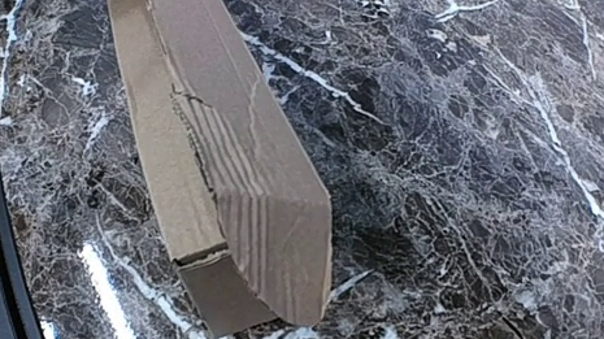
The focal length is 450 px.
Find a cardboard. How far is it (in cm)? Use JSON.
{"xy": [240, 198], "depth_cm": 12.0}
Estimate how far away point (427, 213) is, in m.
0.250
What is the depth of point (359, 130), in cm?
27.2
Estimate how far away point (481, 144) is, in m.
0.270
